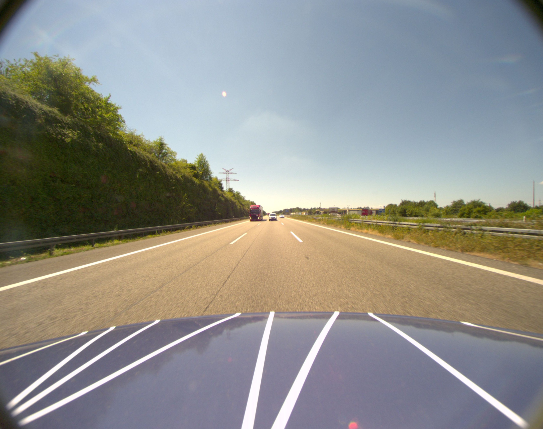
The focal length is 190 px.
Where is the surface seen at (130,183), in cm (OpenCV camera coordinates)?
(-1328, -306, 1778)

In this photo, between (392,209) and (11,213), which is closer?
(11,213)

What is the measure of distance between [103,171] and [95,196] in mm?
2348

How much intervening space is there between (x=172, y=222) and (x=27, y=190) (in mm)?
13217

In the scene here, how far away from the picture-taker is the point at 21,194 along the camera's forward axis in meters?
9.77

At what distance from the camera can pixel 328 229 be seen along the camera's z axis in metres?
17.6

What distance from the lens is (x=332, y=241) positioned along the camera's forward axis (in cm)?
1051

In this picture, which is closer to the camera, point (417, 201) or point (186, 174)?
point (186, 174)

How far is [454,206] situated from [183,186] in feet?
336

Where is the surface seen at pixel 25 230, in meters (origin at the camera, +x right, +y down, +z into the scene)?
(-12.36, 0.68, 9.53)

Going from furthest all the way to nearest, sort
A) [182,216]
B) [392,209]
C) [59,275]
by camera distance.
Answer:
[392,209] > [182,216] > [59,275]

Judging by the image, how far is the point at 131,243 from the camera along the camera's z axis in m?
12.2

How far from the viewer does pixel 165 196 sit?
2306cm

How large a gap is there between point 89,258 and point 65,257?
1280 mm

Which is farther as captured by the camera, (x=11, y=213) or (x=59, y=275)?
(x=11, y=213)

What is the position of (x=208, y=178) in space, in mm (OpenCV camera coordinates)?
(-16142, -9576, 47811)

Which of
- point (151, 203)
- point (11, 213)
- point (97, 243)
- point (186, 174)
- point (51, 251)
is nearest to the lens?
point (51, 251)

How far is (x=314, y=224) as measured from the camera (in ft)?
81.6

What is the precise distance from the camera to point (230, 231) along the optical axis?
18.8m

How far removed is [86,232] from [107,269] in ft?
27.8

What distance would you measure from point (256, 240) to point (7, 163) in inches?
522

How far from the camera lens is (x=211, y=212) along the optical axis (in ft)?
121

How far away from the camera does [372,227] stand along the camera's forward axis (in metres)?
14.5
